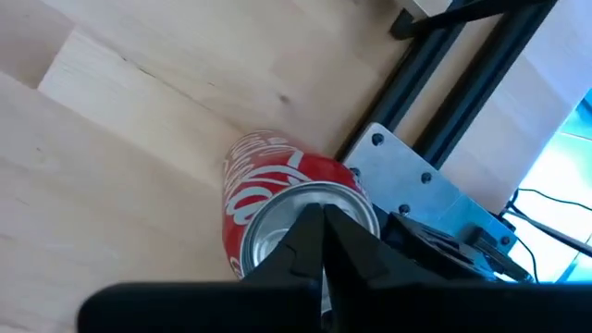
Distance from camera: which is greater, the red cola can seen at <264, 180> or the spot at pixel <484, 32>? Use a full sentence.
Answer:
Checking the red cola can seen at <264, 180> against the spot at pixel <484, 32>, the farther from the camera turns out to be the spot at pixel <484, 32>.
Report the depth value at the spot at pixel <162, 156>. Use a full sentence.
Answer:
Measured from the camera, the spot at pixel <162, 156> is 20.0 centimeters away.
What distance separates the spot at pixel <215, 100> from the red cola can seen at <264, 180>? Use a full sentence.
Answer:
The segment joining the spot at pixel <215, 100> and the red cola can seen at <264, 180> has a length of 10.3 centimeters.
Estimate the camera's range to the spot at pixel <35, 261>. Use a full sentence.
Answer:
In camera coordinates, the spot at pixel <35, 261> has a depth of 19.7 centimeters.
